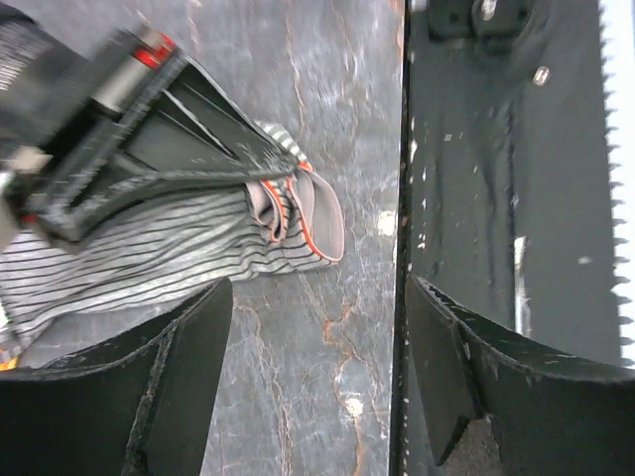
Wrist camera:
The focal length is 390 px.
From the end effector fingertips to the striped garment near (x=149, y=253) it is 150 mm.
